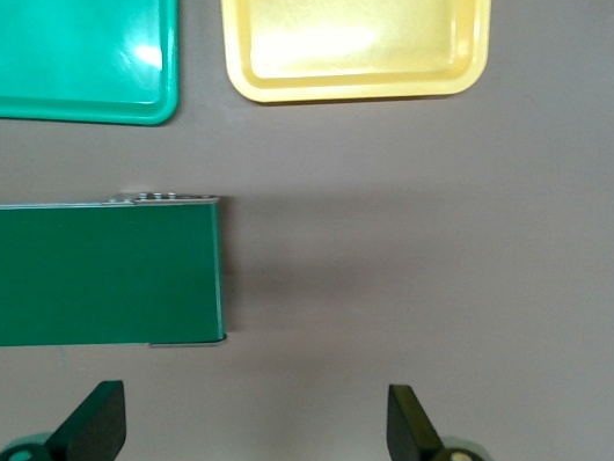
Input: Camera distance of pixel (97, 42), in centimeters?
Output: Approximately 45.9cm.
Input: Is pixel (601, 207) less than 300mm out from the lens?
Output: nope
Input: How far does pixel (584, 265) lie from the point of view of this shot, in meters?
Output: I'd estimate 0.556m.
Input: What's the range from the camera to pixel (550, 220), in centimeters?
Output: Looks like 53.9cm.
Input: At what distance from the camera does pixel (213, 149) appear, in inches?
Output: It's roughly 19.4in from the lens.
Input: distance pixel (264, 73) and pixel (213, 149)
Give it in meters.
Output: They're about 0.099m apart.
